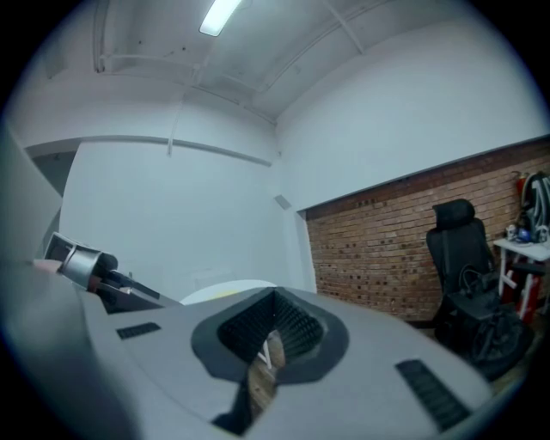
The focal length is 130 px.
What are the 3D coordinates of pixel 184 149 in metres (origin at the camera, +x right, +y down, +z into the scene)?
(-0.900, -0.706, 1.029)

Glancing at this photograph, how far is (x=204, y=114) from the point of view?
115.0cm

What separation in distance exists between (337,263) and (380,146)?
126.2cm

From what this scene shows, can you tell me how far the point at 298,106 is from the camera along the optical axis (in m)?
1.549

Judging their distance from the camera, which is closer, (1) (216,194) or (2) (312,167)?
(1) (216,194)

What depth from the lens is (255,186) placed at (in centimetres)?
151.5

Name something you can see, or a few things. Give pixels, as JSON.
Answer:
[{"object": "plate", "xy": [225, 290]}]

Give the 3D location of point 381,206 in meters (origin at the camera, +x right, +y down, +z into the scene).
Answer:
(0.989, -0.138, 1.007)

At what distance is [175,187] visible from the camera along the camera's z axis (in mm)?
949

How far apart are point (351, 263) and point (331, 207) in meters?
0.658

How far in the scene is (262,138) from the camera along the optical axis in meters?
1.665

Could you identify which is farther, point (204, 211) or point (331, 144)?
point (331, 144)

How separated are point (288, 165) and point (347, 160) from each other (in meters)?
0.814

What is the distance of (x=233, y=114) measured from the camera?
140.9cm

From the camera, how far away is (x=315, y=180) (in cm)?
140.3

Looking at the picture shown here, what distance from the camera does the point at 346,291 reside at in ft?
4.069

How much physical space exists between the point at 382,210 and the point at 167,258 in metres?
1.893

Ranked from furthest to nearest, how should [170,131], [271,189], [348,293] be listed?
[271,189] → [348,293] → [170,131]
